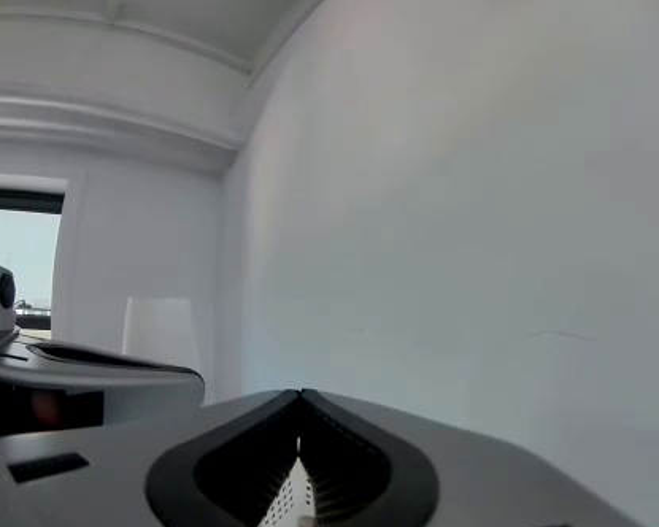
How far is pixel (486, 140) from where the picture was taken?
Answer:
0.406 meters
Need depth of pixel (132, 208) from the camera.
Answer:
1.227 meters
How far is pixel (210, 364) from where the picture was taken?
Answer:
1.433 meters
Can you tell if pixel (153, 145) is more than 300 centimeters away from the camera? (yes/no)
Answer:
no
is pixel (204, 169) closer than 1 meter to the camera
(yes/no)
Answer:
no
